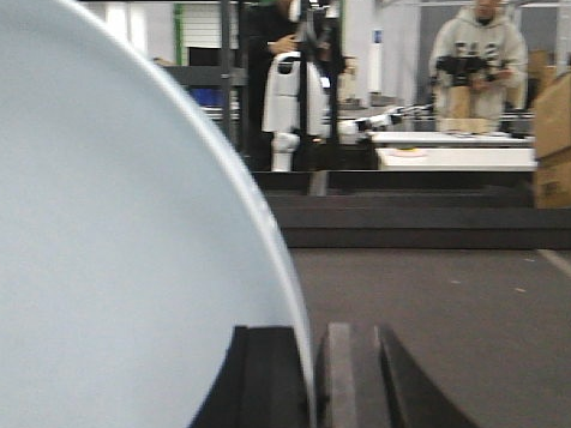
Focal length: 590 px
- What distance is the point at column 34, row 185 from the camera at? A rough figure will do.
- around 15 cm
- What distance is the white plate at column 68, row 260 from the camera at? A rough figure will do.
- around 15 cm
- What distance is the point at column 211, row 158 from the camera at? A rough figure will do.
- around 12 cm
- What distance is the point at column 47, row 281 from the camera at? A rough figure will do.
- around 15 cm
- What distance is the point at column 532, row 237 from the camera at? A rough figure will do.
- around 120 cm
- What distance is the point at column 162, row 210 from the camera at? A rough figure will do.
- around 14 cm
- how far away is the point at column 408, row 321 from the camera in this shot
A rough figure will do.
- around 84 cm
